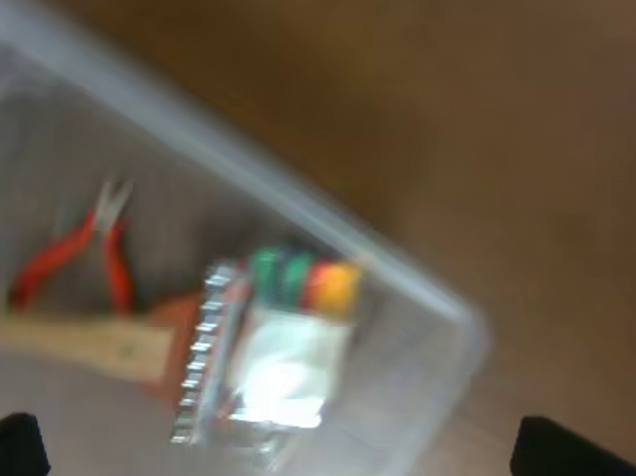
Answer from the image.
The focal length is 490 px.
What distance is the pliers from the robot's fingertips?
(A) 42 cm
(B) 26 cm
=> (B)
